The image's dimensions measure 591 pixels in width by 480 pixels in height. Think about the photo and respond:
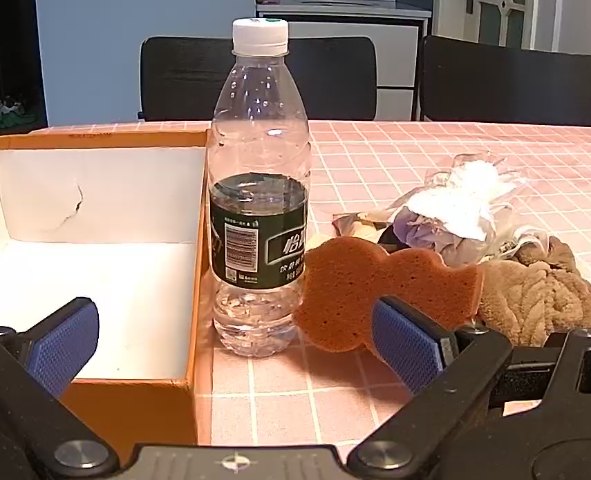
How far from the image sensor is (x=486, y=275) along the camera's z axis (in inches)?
13.57

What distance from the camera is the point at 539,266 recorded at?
36.3 cm

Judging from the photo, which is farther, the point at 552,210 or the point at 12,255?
the point at 552,210

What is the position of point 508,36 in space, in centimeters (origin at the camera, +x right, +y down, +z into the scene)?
(79.4, -71.3, 166.7)

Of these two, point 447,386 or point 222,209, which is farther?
point 222,209

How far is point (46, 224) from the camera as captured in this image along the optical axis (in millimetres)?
452

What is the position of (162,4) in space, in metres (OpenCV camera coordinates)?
(-0.514, -0.920, 1.826)

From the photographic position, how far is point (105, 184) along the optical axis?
1.436 ft

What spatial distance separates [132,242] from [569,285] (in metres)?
0.38

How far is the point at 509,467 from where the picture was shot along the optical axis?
6.0 centimetres

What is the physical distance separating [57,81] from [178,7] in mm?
603

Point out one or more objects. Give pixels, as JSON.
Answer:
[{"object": "plastic water bottle", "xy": [259, 204]}, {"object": "open orange box", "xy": [194, 362]}, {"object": "sponge", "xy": [381, 288]}]

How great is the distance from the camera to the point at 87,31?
183.6 cm

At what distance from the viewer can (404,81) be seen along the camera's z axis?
215.9 centimetres

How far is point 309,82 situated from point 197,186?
483 mm

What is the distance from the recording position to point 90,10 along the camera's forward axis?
1.79m

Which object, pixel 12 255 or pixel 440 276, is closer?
pixel 440 276

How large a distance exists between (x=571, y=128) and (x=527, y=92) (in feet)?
0.37
